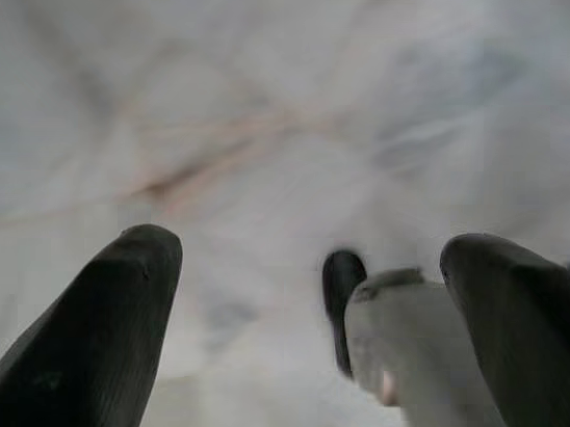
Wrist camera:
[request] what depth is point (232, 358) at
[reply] It's 640 millimetres away.
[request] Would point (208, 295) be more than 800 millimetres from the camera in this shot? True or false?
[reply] False.
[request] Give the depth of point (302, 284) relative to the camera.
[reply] 634 millimetres or so.
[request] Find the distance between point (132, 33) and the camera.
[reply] It's about 759 millimetres away.
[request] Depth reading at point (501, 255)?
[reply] Roughly 83 millimetres.
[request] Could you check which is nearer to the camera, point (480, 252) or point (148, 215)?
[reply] Point (480, 252) is nearer.
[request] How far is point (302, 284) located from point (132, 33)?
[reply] ~535 millimetres
